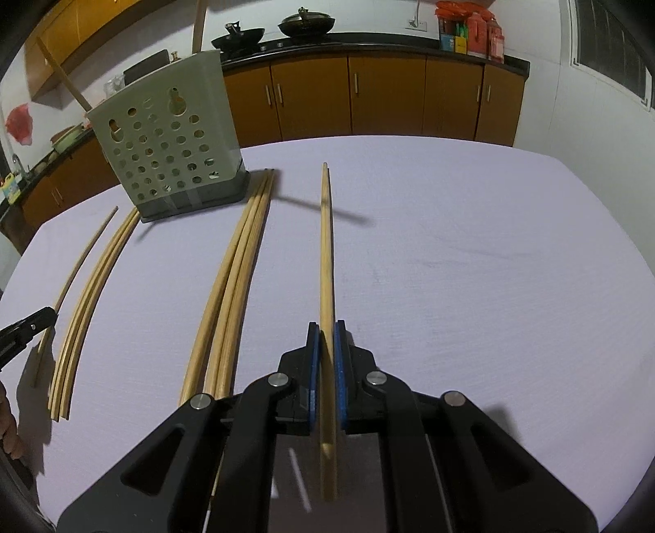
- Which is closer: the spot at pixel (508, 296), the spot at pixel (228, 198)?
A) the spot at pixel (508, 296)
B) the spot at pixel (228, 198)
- A)
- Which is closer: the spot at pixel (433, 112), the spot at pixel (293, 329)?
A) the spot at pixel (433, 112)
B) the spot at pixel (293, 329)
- B)
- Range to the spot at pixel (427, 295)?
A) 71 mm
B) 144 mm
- B)
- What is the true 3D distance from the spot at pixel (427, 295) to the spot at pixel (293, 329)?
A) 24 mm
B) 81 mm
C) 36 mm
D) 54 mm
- B)
